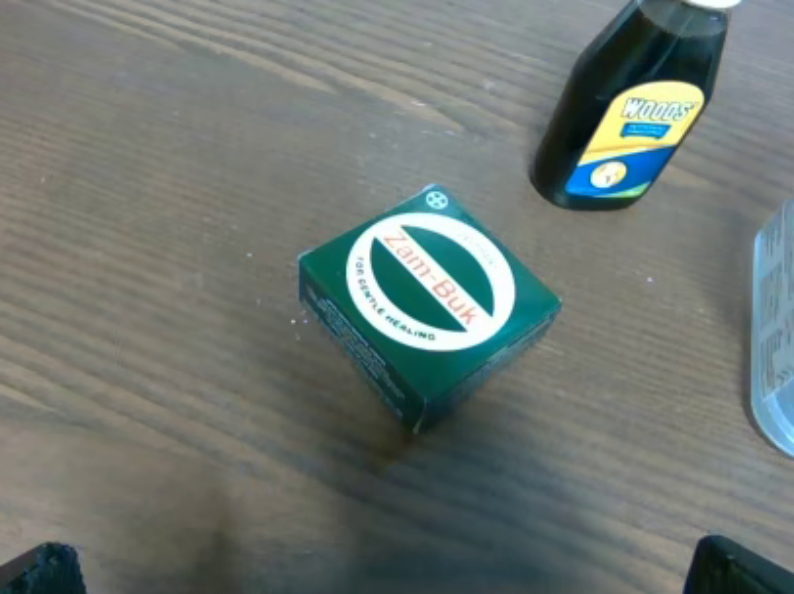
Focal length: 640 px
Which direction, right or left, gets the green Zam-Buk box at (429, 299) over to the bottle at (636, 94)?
right

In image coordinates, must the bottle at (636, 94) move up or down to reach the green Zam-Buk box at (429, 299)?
down

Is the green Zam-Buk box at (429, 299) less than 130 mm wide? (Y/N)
Y

